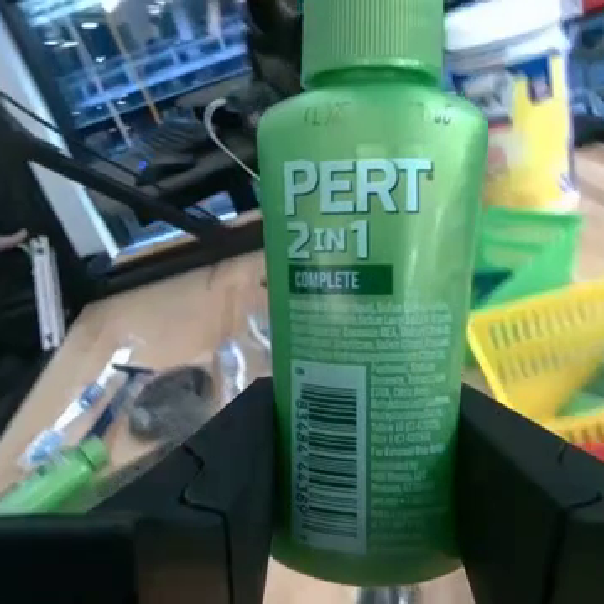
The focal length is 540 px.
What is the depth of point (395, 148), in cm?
7.6
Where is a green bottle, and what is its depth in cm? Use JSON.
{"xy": [373, 286], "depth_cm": 7.9}
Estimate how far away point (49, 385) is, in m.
0.59
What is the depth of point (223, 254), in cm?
76.4
